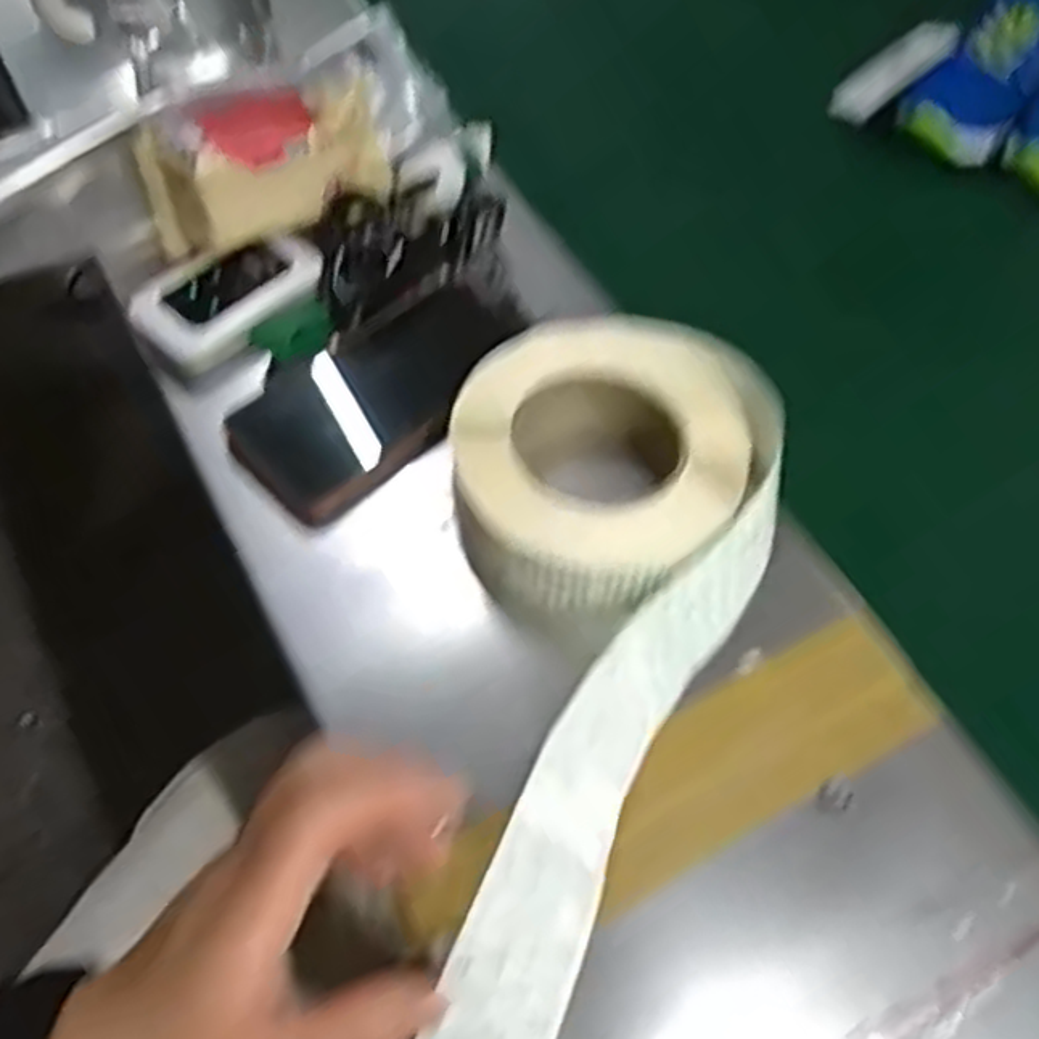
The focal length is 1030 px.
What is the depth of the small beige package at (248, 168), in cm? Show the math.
Edges: (147, 200), (380, 128)
True size ≈ 13.6 cm
Size in the image = √((380 - 147)² + (200 - 128)²) = 244 px
Distance = focal length · true size / size in the image = 1030 · 13.6 / 244 = 57.4 cm
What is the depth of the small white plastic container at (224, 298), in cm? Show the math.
Edges: (150, 345), (303, 239)
True size ≈ 10.1 cm
Size in the image = √((303 - 150)² + (345 - 239)²) = 186 px
Distance = focal length · true size / size in the image = 1030 · 10.1 / 186 = 55.9 cm
